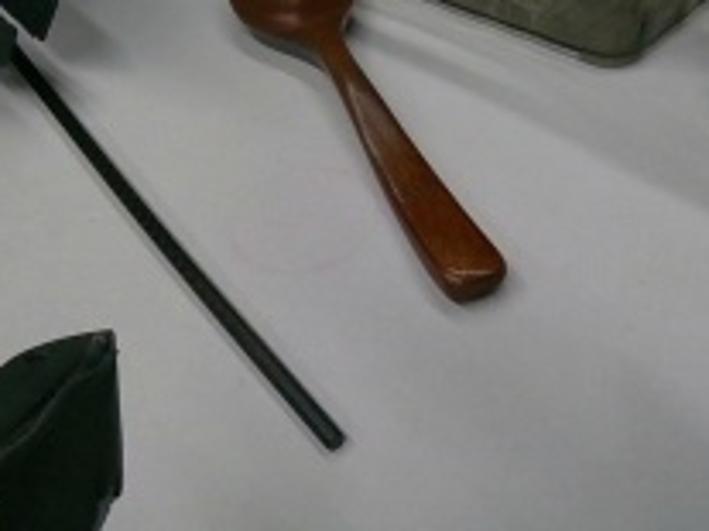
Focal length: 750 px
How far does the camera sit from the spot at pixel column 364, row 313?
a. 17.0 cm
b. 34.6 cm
a.
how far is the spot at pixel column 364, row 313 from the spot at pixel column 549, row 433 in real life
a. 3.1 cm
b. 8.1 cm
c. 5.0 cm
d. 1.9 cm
c.
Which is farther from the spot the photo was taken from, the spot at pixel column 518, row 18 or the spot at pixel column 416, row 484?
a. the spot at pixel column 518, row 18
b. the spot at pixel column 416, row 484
a.
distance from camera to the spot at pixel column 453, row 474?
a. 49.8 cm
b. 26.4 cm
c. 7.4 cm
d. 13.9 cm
d.
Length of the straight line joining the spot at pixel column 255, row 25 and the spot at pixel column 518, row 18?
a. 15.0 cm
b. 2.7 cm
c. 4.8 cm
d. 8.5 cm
d.
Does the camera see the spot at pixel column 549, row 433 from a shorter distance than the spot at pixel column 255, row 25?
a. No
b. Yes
b.
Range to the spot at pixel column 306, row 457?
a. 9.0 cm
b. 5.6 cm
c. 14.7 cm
c.
